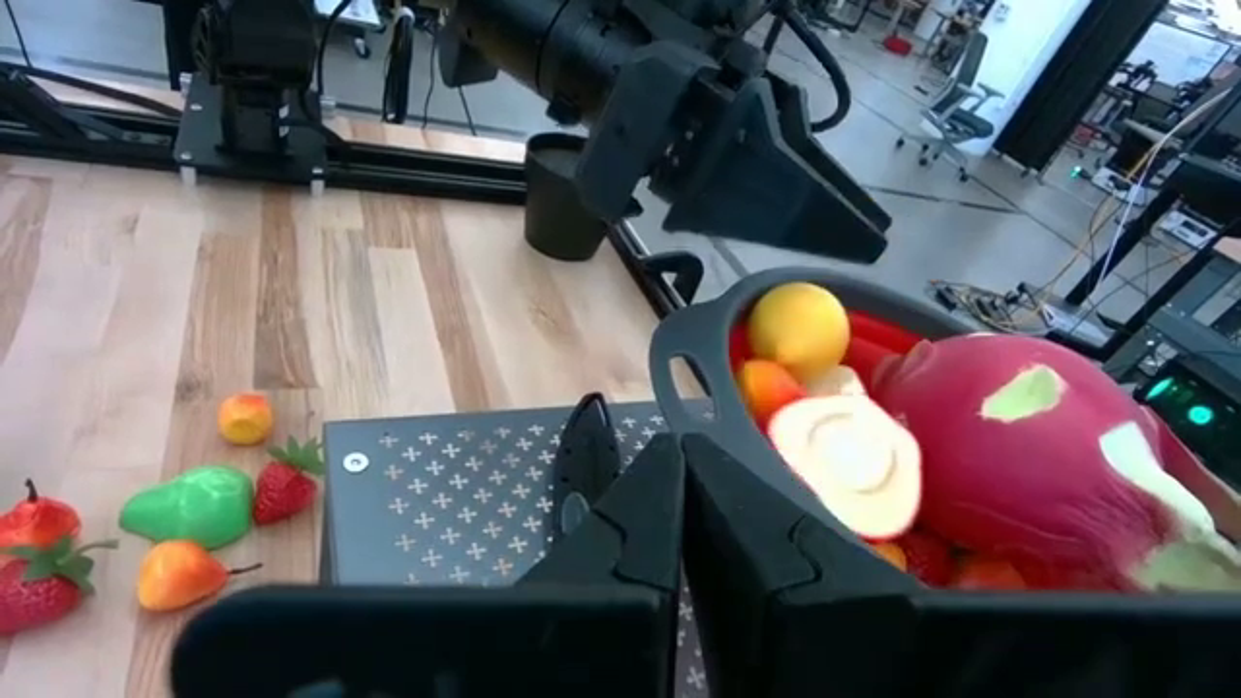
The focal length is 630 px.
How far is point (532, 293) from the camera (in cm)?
61.4
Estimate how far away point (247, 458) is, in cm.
38.2
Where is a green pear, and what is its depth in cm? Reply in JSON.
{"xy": [196, 507], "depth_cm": 33.0}
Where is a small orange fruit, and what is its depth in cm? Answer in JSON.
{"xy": [247, 408], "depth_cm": 37.8}
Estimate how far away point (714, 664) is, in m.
0.080
